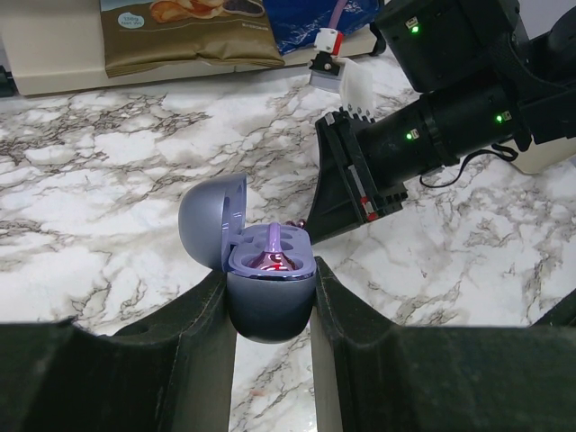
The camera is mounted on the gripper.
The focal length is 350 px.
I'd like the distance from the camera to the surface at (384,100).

The camera sees the surface at (384,100) at a depth of 519 mm.

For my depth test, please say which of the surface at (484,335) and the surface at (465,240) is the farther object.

Between the surface at (484,335) and the surface at (465,240), the more distant from the lens is the surface at (465,240).

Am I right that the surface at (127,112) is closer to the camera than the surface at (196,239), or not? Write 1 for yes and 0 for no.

0

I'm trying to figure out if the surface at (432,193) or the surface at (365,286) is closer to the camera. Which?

Of the surface at (365,286) and the surface at (432,193), the one nearer the lens is the surface at (365,286).

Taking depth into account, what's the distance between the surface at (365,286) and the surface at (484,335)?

Going straight from the surface at (365,286) to the surface at (484,335) covers 338 mm.

